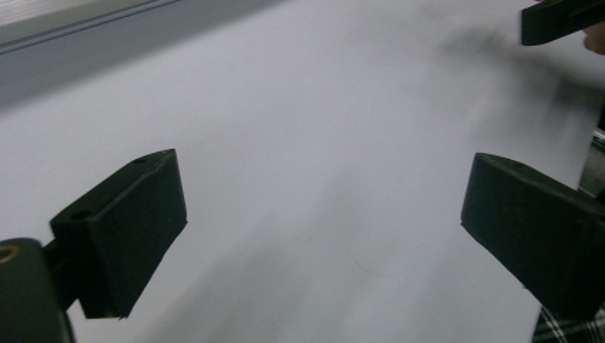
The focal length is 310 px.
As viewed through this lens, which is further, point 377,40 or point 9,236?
point 377,40

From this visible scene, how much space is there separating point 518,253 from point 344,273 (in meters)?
0.078

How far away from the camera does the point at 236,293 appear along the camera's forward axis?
12.7 centimetres

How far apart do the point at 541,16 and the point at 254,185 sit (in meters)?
0.187

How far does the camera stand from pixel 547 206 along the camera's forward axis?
0.069 metres

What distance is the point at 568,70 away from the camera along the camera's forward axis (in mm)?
303

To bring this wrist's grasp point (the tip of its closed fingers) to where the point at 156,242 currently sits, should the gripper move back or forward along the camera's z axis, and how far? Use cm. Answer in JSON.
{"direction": "back", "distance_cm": 3.1}

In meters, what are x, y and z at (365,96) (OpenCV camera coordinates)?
(0.045, -0.053, 0.218)

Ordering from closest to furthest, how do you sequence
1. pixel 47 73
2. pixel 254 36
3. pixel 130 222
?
pixel 130 222
pixel 47 73
pixel 254 36

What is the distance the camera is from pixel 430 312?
0.453ft

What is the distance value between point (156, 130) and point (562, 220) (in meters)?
0.172

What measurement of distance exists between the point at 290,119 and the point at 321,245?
0.082m

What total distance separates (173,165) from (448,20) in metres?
0.327

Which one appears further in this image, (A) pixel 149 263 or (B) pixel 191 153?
(B) pixel 191 153

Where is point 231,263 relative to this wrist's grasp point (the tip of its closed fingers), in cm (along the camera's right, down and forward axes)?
(-4.1, 3.8, 2.2)

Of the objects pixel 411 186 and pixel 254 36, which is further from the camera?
pixel 254 36

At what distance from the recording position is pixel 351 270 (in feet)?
0.467

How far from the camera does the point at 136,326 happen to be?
114 mm

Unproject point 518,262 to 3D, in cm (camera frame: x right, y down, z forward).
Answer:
(5.4, 2.3, 7.7)

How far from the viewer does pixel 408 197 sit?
17.3 centimetres

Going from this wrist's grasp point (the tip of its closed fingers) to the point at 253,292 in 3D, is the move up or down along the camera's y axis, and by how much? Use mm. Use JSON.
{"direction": "down", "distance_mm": 48}

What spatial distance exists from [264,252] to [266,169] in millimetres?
46

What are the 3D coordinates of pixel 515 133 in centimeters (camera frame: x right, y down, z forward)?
(15.8, -2.8, 22.8)

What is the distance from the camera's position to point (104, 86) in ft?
0.585

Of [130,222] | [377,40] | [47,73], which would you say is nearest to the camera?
[130,222]

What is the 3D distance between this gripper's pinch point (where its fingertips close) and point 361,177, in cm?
6.8

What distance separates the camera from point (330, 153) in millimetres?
181
